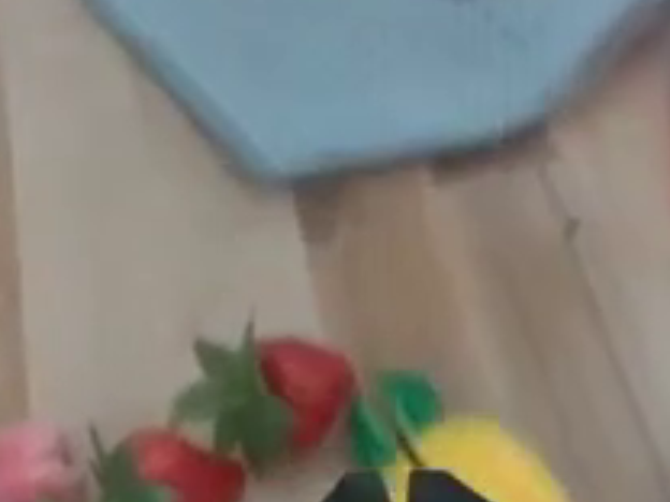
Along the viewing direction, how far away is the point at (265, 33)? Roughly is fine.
35 cm.

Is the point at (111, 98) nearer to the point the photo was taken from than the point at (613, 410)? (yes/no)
No.

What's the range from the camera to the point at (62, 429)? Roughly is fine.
29 cm.

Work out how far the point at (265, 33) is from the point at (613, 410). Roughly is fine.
17 cm.

